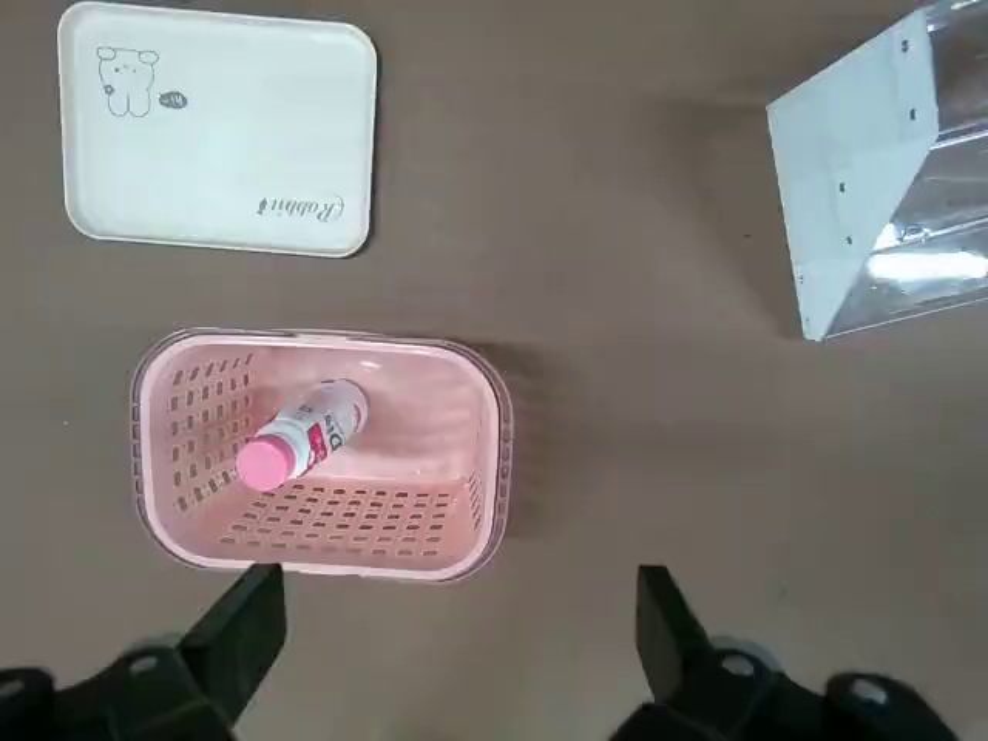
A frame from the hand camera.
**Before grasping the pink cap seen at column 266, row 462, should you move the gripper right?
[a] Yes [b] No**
[b] No

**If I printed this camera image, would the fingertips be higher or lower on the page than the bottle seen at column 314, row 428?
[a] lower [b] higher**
[a] lower

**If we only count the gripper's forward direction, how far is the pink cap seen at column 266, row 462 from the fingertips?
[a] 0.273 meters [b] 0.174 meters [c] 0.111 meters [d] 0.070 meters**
[a] 0.273 meters

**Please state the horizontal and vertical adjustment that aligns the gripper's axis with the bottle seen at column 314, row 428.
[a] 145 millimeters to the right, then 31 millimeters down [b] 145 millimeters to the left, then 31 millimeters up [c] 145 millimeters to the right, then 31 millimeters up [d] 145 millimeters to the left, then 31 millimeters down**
[d] 145 millimeters to the left, then 31 millimeters down

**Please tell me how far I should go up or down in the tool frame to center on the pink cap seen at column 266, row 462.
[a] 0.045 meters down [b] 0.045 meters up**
[a] 0.045 meters down

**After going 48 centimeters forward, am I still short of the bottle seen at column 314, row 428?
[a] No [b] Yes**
[a] No

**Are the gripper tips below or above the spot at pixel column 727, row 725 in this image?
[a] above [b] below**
[a] above

